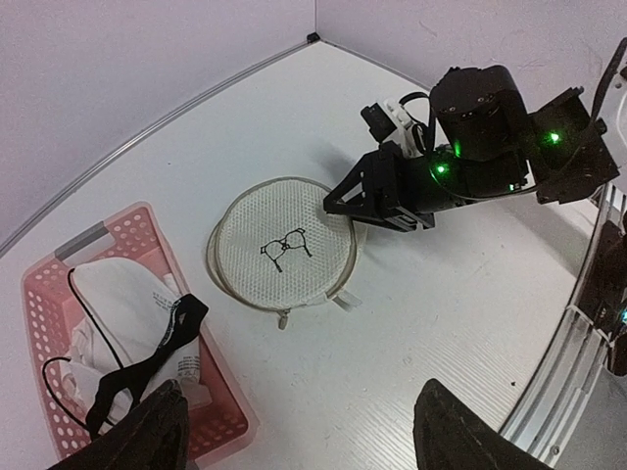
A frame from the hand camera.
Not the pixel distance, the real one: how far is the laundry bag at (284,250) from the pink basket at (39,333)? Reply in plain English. The distance is about 31.9 cm.
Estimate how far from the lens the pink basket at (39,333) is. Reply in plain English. It's roughly 29.7 cm from the lens.
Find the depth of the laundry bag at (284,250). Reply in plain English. It's about 38.0 cm away.
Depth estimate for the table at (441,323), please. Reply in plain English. 36.0 cm, roughly.
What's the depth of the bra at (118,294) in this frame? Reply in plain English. Roughly 31.8 cm from the viewpoint.
